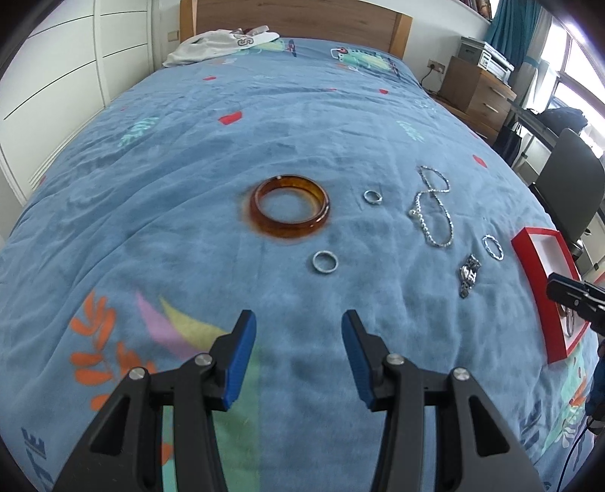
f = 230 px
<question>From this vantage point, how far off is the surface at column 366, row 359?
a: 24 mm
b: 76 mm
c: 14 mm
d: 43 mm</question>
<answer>b: 76 mm</answer>
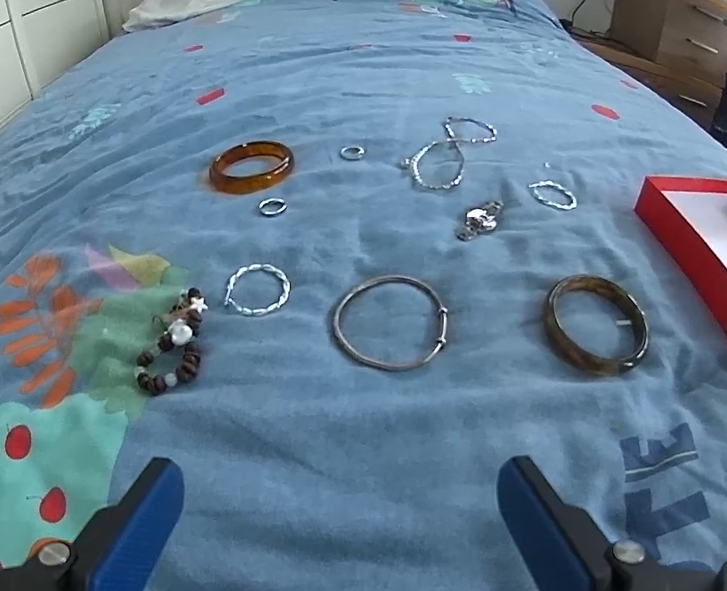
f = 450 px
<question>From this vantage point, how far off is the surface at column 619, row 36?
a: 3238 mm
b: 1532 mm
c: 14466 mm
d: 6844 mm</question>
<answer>b: 1532 mm</answer>
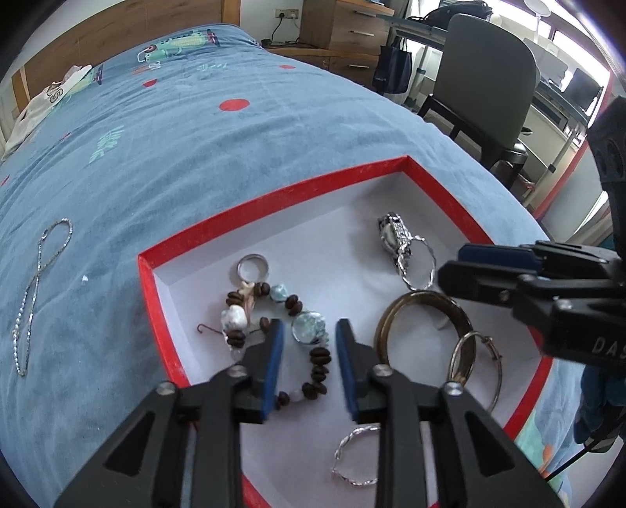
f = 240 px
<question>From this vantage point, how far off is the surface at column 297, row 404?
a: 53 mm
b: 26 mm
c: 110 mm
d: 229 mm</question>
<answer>c: 110 mm</answer>
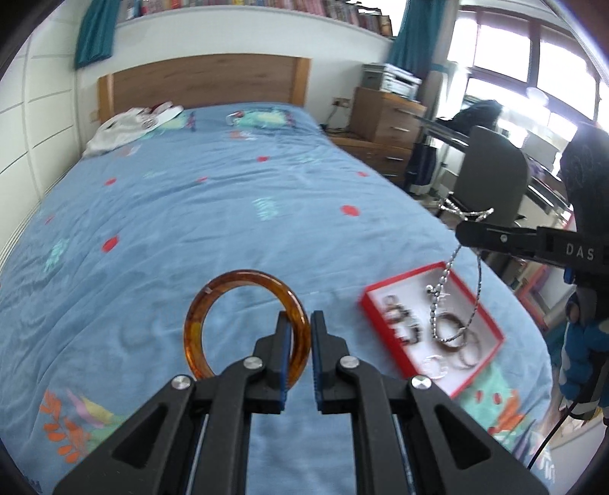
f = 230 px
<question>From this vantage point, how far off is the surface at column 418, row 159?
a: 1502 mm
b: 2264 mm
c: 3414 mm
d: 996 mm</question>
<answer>a: 1502 mm</answer>
